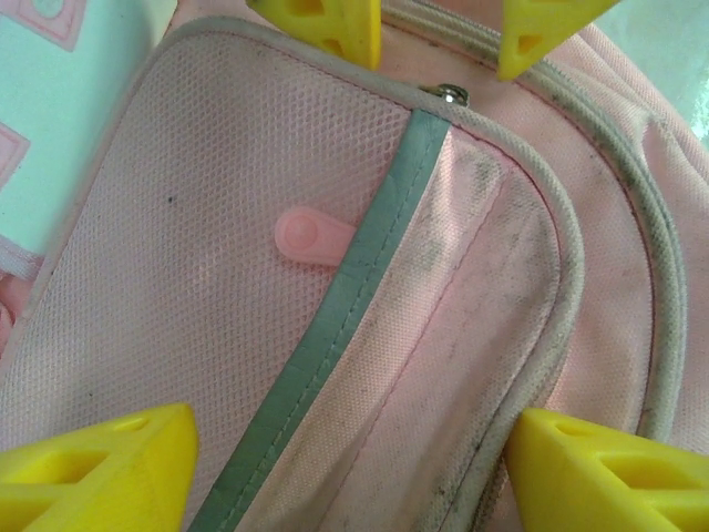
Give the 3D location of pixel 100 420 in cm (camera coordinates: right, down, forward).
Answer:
(-6.5, 4.0, 11.2)

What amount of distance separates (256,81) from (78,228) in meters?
0.064

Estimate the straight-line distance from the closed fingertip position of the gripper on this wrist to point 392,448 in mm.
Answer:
11

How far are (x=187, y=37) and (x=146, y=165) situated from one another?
0.037 metres

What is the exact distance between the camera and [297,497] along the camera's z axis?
95mm

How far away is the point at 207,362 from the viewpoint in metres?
0.105

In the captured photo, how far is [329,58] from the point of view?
0.342 feet

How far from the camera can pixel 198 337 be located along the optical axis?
106 millimetres

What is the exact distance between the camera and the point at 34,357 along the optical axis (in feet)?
0.383

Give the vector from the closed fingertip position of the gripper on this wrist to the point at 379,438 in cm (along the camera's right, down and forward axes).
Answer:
(0.5, 0.4, 0.5)

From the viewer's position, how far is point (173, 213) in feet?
0.362

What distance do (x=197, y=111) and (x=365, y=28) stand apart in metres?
0.047

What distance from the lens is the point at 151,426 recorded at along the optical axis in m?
0.079

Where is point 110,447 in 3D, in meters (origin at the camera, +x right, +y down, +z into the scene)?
(-0.040, 0.030, 0.071)

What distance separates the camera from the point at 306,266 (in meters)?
0.101

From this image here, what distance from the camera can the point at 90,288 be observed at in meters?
0.116

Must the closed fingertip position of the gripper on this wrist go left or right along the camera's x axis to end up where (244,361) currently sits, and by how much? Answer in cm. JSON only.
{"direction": "left", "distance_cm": 2.7}

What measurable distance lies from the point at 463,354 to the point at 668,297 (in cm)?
4.9

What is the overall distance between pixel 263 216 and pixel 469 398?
63 millimetres

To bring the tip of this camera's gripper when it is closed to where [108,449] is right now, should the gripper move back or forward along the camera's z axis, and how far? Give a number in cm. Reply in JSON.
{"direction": "back", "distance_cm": 2.2}

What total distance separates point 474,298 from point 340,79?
6.0cm

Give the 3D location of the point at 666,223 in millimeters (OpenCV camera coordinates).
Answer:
(74, -10, 100)
